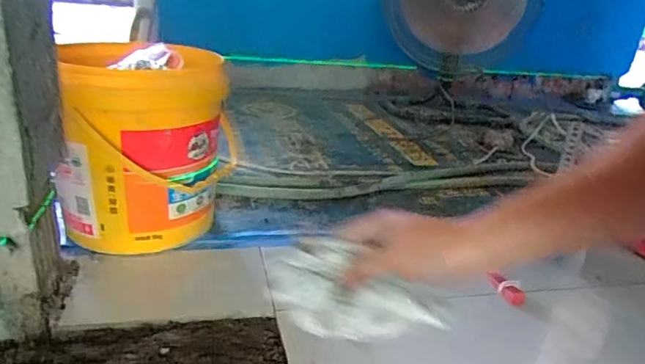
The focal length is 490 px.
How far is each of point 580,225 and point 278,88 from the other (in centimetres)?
127.9

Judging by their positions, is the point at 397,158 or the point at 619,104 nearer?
the point at 397,158

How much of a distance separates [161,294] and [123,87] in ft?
0.944

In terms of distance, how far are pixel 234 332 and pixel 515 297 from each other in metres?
0.352

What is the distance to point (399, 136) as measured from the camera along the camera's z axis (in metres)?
1.280

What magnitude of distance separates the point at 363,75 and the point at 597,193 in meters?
1.411

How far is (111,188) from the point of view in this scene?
0.595 m

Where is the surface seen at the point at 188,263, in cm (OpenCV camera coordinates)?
(-18.3, 11.0, 67.0)

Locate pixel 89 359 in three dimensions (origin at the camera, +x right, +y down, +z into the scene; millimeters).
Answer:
(-216, 165, 457)

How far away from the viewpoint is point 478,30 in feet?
4.861

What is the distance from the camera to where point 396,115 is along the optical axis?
1.467 m

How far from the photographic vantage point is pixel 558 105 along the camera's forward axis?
6.295ft

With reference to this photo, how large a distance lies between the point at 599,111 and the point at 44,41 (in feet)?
6.468

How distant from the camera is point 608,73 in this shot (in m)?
2.080

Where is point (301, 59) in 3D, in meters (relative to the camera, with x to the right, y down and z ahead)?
(-0.067, -0.394, 1.587)

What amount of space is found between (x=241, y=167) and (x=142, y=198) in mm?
336

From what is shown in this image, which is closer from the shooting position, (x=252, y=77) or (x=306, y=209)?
(x=306, y=209)

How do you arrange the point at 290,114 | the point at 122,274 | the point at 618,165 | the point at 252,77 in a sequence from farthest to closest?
1. the point at 252,77
2. the point at 290,114
3. the point at 122,274
4. the point at 618,165

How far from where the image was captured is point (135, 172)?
22.93 inches

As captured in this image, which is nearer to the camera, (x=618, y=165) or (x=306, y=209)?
(x=618, y=165)

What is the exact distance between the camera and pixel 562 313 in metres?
0.705

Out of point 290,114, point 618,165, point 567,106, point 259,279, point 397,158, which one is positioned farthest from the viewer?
point 567,106

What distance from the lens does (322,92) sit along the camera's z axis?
1652 mm
